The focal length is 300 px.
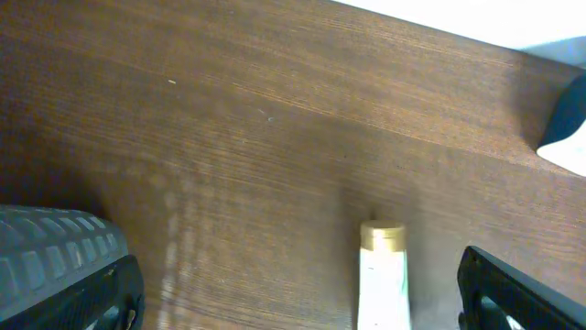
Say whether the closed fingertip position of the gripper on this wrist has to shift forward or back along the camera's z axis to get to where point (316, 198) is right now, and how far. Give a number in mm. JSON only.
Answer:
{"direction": "forward", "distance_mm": 269}

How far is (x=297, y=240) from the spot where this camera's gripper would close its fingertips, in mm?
270

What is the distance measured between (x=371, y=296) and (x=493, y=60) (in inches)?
13.49

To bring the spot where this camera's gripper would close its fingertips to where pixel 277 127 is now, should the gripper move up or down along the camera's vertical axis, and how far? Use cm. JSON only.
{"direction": "up", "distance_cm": 8.0}

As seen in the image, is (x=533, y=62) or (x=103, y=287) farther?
(x=533, y=62)

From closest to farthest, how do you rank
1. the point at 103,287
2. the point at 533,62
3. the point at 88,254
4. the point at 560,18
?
the point at 103,287 < the point at 88,254 < the point at 560,18 < the point at 533,62

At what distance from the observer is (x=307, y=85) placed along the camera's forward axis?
14.73 inches

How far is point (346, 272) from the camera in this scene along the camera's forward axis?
361mm

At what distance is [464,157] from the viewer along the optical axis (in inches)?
14.97

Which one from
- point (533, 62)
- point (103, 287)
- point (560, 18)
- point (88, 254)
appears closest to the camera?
point (103, 287)

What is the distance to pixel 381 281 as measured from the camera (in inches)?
13.18

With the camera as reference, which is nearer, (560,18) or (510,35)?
(560,18)

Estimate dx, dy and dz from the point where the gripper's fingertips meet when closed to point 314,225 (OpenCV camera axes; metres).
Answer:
(0.026, 0.038, 0.267)

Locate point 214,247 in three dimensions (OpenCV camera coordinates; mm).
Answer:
(-94, 97, 353)

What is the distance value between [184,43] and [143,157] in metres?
0.15

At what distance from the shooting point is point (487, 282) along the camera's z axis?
0.07 meters

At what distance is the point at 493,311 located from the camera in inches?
2.82

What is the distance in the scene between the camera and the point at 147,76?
36.2 cm

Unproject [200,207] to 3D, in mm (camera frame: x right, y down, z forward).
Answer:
(-111, 50, 355)

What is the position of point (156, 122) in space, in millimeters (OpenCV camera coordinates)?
(-167, -53, 359)

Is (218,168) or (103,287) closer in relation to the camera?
(103,287)

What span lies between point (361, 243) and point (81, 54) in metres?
0.41

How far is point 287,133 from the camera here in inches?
14.49

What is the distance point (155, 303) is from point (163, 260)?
0.05 metres

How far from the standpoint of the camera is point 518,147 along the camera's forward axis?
0.39m

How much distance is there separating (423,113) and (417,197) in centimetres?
10.8

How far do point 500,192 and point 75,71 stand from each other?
1.813 feet
